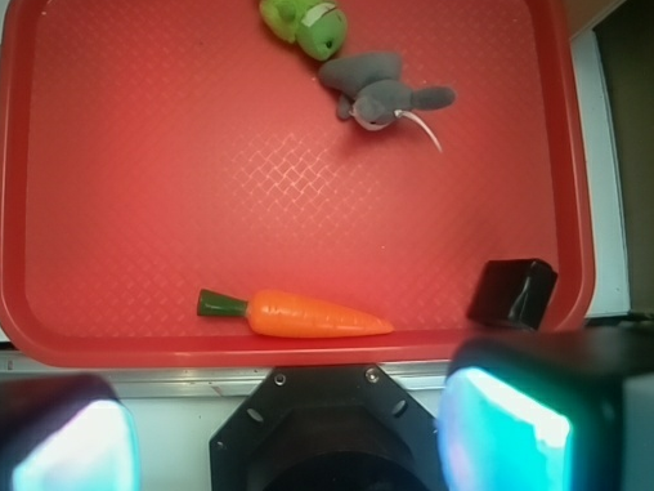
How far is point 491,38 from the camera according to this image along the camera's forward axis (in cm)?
32.0

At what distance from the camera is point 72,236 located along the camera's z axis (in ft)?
0.91

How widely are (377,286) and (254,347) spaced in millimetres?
93

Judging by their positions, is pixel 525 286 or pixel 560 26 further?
pixel 560 26

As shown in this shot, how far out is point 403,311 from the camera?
0.972 feet

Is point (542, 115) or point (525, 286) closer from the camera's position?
point (525, 286)

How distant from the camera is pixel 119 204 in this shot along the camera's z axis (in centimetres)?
28.3

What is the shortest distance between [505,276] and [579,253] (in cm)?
6.5

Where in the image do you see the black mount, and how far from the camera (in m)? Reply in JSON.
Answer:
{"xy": [328, 462], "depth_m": 0.196}

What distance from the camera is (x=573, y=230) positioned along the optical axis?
0.30 meters

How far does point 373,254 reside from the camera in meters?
0.30

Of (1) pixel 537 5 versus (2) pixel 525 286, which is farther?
(1) pixel 537 5

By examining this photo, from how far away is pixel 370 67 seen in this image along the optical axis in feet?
0.89

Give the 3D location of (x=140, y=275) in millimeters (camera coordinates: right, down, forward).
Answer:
(-126, 20, 280)

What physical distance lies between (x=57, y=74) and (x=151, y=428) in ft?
0.85

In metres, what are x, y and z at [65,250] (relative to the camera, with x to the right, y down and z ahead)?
(-0.180, 0.003, 0.276)

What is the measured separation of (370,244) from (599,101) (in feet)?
0.70

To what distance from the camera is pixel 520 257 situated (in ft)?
1.01
